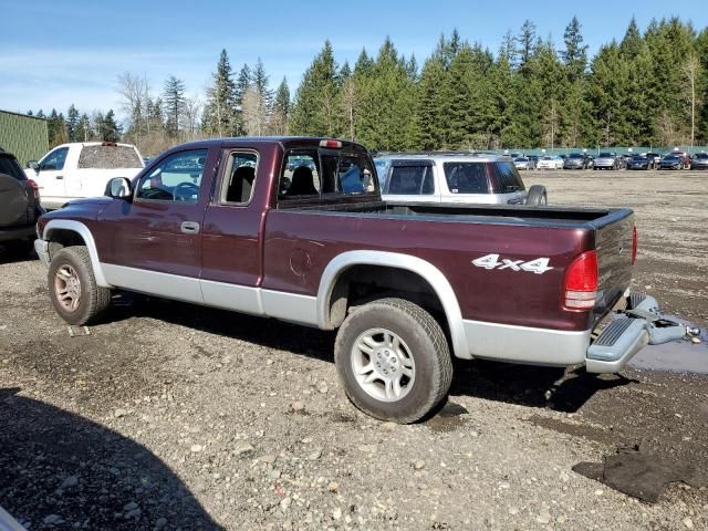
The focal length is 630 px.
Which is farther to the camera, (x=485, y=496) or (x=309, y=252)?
(x=309, y=252)

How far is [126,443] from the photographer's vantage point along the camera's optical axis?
13.1ft

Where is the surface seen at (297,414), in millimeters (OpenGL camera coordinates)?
(-408, -1067, -4504)

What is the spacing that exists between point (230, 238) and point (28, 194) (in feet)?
20.6

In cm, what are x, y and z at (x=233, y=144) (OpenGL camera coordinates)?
(-101, 102, -530)

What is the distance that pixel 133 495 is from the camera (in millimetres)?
3389

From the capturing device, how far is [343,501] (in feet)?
11.1

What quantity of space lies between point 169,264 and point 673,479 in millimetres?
4146

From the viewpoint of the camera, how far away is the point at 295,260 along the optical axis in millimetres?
4688

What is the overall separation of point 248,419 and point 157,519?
1.25 meters

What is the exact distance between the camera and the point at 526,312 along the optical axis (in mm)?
3775

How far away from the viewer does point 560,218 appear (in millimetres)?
5512

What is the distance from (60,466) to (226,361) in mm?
2018

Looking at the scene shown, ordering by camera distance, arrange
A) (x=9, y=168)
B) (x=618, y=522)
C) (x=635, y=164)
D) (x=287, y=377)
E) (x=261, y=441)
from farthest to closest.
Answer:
(x=635, y=164) > (x=9, y=168) > (x=287, y=377) > (x=261, y=441) > (x=618, y=522)

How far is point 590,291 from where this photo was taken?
3.65 metres

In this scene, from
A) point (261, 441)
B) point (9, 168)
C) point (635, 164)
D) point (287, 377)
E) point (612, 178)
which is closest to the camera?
point (261, 441)

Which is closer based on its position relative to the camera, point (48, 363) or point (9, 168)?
point (48, 363)

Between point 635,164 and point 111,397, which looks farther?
point 635,164

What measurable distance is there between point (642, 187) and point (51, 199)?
29093 millimetres

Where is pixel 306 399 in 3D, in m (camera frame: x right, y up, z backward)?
(-0.36, -1.02, -4.77)

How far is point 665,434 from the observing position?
163 inches

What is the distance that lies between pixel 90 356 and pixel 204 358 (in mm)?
1030

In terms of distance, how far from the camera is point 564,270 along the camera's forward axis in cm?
363
